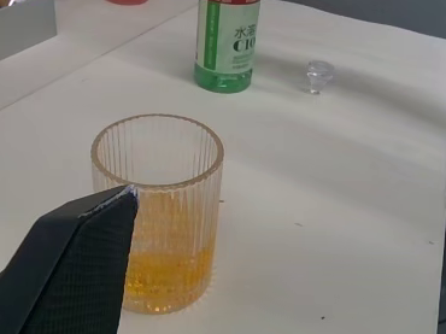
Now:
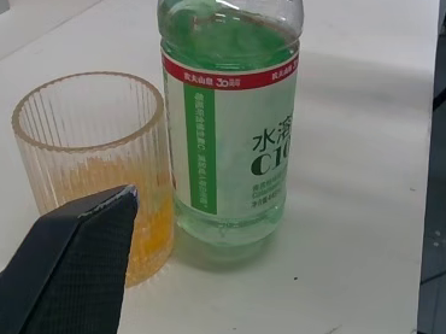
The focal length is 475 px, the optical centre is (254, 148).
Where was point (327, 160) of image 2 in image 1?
[351, 208]
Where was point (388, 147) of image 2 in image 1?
[408, 200]
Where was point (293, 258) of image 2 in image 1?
[319, 298]
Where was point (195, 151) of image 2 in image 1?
moved
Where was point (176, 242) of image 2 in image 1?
[212, 274]
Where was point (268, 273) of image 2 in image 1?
[296, 310]
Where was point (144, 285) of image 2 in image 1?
[183, 312]
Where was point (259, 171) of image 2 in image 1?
moved
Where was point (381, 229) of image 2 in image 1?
[401, 278]
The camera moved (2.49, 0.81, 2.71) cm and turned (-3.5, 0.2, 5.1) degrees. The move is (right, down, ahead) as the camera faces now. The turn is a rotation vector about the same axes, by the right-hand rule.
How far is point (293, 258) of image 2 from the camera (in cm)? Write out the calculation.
Match in image 1: (319, 298)
Lens distortion: small
Corrected for the turn = (319, 298) rotated by (3.5, -0.2, -5.1) degrees = (328, 260)
Shift in x = 328 - 293 = 35 px
Pixels from centre = 328 - 254 = 74 px
Depth = (focal length * move right - pixels from centre * move ahead) / shift = (475 * 2.49 - 74 * 2.71) / 35 = (1182.75 - 200.54) / 35 = 982.21 / 35 = 28.1 cm
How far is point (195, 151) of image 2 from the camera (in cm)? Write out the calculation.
Match in image 1: it moved, so can't triangulate
Depth: about 22.0 cm
